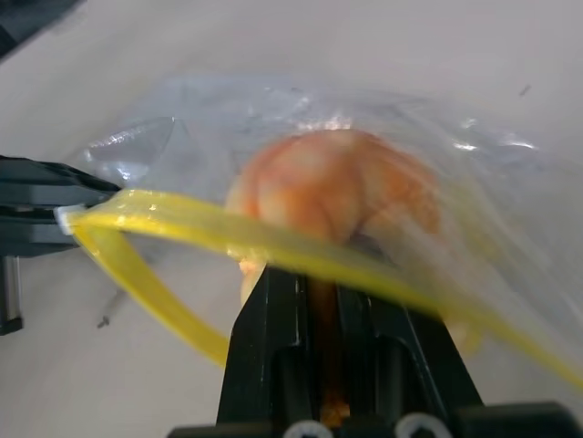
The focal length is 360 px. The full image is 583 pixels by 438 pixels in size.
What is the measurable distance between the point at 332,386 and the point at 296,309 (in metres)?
0.02

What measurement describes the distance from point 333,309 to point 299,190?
0.03 m

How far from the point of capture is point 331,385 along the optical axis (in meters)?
0.07

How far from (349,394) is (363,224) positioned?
0.04m

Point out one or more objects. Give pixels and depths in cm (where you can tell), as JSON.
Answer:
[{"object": "yellow seal strip", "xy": [182, 229]}, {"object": "orange snack", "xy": [332, 187], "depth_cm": 8.0}]

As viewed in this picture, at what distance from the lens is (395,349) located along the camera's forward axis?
0.199 ft

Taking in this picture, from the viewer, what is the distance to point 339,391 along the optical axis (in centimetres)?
6.7

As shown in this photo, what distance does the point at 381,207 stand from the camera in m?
0.09

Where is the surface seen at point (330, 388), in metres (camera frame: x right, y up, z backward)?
(0.008, -0.032, -0.067)

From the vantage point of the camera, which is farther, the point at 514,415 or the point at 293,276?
the point at 293,276

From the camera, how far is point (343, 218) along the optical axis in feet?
0.26

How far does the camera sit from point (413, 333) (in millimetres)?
62

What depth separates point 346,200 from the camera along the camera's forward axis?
0.08 m

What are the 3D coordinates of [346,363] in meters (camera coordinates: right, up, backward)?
(0.010, -0.026, -0.064)

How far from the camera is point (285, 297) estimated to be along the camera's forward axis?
68 millimetres
